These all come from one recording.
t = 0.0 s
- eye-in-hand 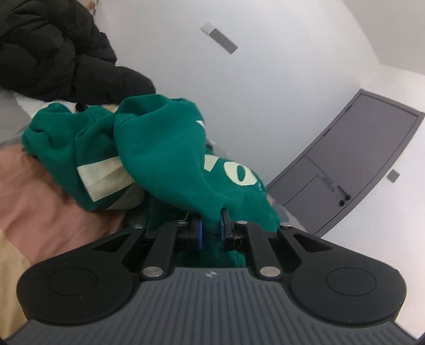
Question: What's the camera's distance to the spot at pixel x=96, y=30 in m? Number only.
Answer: 0.48

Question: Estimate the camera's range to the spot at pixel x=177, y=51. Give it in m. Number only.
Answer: 1.46

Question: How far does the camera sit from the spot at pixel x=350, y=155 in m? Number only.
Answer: 1.50

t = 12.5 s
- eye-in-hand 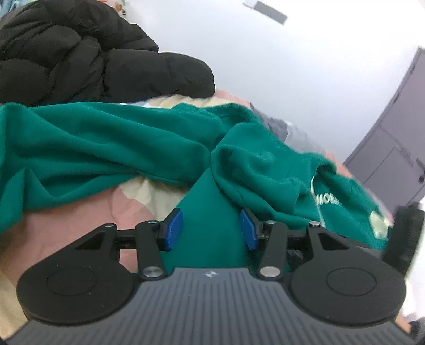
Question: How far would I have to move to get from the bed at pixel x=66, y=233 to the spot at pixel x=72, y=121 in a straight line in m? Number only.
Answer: 0.12

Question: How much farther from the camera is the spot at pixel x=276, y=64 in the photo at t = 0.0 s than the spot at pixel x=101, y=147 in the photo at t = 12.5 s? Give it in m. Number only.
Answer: 1.38

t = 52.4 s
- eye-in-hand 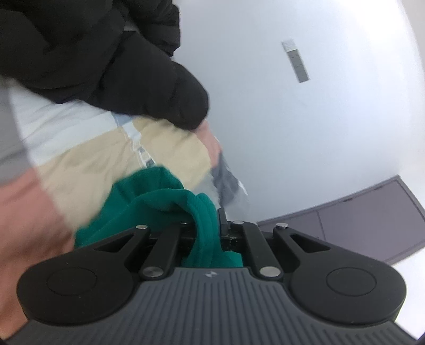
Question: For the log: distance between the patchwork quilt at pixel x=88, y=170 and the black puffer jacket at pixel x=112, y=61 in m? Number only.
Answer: 0.20

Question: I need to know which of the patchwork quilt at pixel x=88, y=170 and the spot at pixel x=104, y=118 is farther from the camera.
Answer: spot at pixel x=104, y=118

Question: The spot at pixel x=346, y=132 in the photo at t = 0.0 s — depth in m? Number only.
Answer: 1.65

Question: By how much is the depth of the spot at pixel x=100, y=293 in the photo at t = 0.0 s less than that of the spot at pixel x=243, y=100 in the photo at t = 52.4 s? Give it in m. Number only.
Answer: 1.45

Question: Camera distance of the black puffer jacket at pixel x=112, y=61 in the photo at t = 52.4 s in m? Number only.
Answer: 0.29

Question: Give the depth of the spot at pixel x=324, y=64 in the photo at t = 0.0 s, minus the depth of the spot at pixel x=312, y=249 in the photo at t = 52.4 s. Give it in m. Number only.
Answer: 1.50

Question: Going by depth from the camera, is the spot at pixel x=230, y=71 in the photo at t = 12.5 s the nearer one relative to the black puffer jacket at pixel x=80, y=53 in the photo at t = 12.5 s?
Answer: no

